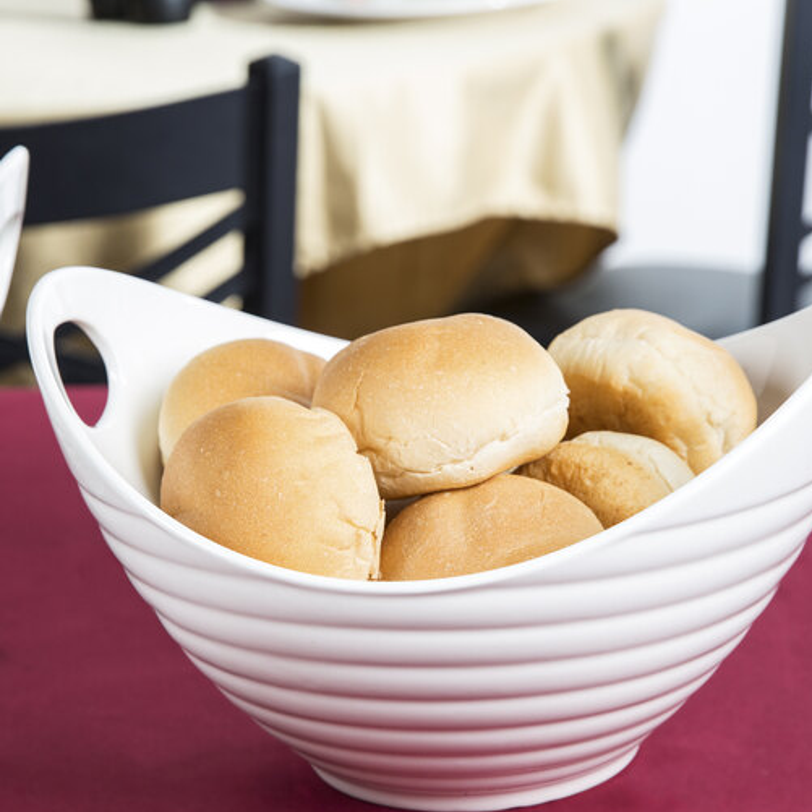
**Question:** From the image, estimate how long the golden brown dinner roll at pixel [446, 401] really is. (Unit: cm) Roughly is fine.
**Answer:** It measures roughly 8 cm.

